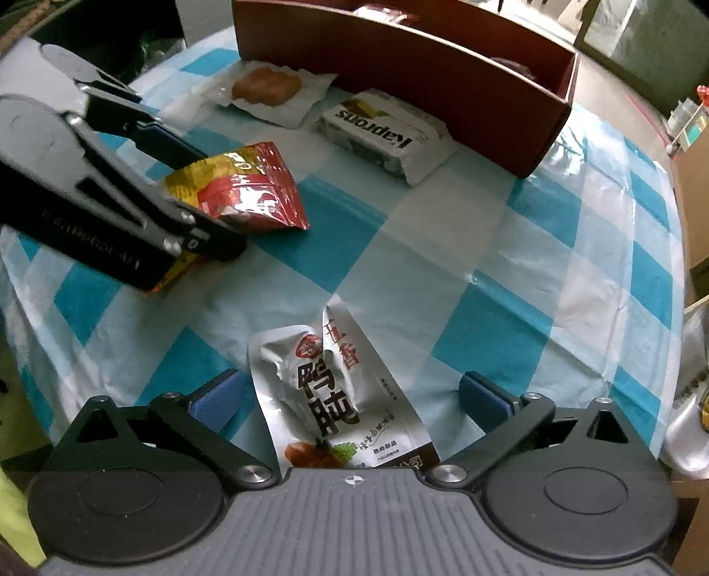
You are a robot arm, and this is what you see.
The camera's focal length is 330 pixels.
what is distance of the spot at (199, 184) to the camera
6.3 in
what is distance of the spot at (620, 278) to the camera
7.0 in
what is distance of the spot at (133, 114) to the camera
5.1 in
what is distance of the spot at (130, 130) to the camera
5.3 in
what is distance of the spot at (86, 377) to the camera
5.5 in
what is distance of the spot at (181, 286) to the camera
6.4 in
